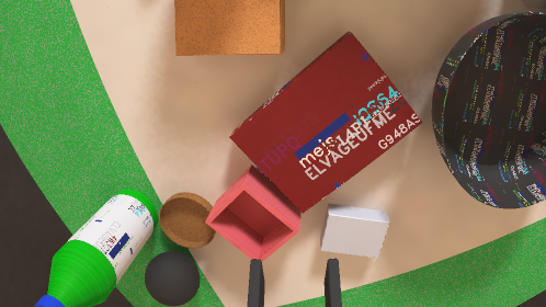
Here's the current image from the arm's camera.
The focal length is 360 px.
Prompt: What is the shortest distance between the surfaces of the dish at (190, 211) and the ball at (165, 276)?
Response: 0.9 centimeters.

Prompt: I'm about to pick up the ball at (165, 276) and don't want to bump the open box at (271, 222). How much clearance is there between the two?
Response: 7.3 centimeters.

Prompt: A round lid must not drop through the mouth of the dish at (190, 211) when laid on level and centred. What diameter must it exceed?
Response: 6.6 centimeters.

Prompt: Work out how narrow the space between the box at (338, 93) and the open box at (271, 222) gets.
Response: 0.8 centimeters.

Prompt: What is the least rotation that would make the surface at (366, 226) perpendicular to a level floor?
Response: 90°.

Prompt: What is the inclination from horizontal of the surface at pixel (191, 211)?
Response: 0°.

